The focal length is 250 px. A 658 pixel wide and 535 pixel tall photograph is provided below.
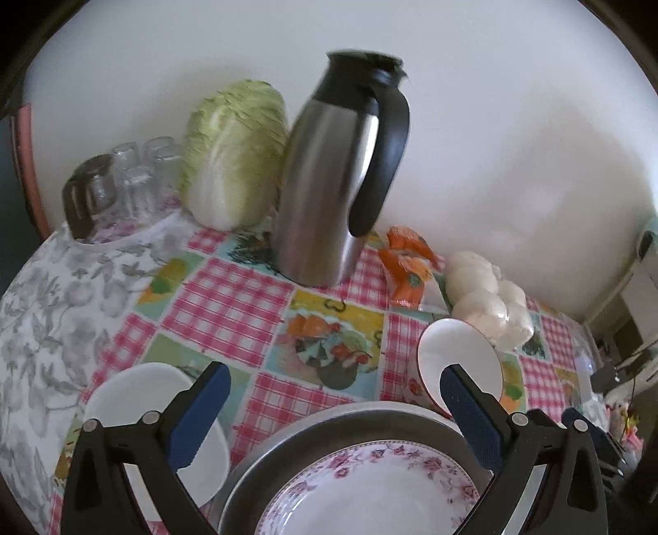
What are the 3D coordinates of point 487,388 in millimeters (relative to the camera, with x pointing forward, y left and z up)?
(212, -159, -102)

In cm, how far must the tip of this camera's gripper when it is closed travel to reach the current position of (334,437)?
7.4

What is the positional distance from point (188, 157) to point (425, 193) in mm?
376

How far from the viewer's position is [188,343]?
0.740ft

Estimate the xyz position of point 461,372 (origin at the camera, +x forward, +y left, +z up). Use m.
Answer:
(0.091, -0.053, -0.034)

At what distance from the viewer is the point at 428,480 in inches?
6.20

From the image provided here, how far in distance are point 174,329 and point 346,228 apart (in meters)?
0.22

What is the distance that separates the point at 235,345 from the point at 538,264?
24.08 inches

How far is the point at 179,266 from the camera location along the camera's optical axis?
0.937ft

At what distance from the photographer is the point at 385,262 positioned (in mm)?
348

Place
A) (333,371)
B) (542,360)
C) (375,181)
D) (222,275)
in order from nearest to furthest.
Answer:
(375,181) → (333,371) → (222,275) → (542,360)

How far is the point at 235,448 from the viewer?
6.90 inches

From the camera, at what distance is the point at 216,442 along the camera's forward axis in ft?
0.43

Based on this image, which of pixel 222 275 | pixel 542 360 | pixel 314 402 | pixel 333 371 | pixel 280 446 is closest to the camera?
pixel 280 446

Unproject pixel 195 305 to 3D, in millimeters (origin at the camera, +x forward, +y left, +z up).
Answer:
(255, 155, -18)

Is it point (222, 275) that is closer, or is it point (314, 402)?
point (314, 402)

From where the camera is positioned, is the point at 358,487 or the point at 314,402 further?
the point at 314,402

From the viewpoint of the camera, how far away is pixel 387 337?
0.29m

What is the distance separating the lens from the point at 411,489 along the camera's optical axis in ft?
0.51

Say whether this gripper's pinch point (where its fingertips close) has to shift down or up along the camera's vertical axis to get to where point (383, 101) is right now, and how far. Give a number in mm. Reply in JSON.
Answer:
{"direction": "up", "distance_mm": 171}

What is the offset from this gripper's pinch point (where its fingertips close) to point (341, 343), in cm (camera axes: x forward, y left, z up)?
(14.3, -0.9, -2.5)

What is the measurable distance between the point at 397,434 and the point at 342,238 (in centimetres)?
20.6

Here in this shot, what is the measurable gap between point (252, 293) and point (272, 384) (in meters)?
0.11

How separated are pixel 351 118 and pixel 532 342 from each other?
18.51 inches

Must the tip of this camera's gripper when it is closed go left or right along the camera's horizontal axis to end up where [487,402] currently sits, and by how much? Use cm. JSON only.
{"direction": "right", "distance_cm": 5.5}

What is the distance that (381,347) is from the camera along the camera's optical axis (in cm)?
28.3

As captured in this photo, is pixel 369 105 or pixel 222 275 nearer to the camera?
pixel 369 105
